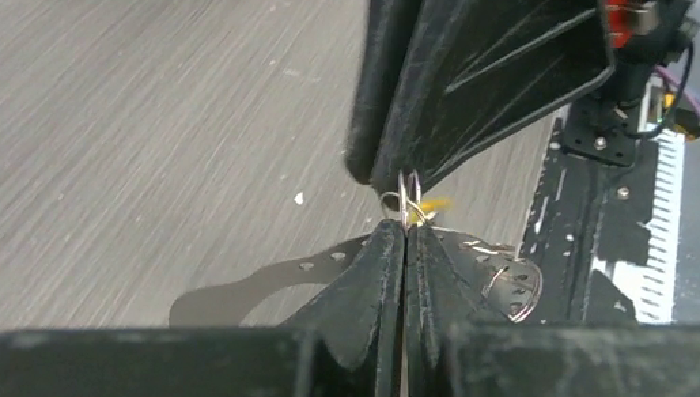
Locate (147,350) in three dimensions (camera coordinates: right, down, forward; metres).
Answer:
(-0.012, 0.009, 0.036)

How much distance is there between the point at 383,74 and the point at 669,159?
479 millimetres

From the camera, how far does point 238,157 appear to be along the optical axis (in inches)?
21.25

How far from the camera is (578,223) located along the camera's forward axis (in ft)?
1.636

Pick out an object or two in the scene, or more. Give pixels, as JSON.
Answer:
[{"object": "keyring", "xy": [514, 288]}]

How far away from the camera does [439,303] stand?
8.9 cm

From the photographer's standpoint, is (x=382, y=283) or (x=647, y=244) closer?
(x=382, y=283)

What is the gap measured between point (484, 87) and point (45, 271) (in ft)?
1.407

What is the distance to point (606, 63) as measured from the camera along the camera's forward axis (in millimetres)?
165

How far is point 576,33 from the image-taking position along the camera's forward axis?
0.156 metres

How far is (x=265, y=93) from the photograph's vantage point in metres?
0.584

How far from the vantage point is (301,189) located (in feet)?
1.705

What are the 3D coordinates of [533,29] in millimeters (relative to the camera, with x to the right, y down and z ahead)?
(50, -46, 152)

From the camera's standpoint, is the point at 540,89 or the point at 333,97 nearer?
the point at 540,89

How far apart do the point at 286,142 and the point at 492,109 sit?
0.402 m

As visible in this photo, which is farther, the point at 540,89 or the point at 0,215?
the point at 0,215

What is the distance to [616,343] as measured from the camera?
3.3cm

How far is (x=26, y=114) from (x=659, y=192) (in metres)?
0.589
